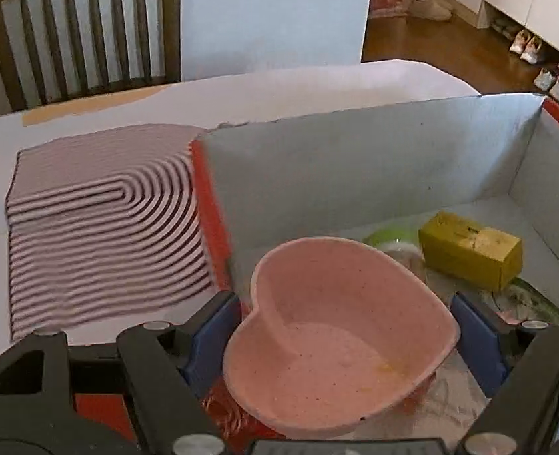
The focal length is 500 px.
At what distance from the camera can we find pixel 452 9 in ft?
8.320

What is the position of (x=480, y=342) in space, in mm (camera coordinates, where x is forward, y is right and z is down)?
(117, 50, 30)

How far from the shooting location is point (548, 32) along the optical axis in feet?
6.512

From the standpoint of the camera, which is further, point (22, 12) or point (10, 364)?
point (22, 12)

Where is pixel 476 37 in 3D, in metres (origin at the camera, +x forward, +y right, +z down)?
(2.420, 1.055, -1.030)

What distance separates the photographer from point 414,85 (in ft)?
1.800

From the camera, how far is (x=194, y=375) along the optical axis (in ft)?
0.362

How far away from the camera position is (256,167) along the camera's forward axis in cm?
32.6

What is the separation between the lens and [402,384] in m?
0.135

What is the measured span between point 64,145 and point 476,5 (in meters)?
2.601

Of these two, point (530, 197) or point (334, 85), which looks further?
point (334, 85)

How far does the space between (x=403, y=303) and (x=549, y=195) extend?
295 millimetres

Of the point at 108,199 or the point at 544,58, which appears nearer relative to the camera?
the point at 108,199

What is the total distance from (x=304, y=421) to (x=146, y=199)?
0.306m

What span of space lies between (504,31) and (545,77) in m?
0.528

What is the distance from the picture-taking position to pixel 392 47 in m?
2.271

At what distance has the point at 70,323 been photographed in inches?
12.68

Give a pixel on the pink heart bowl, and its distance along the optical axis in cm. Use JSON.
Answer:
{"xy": [341, 337], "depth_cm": 15.1}
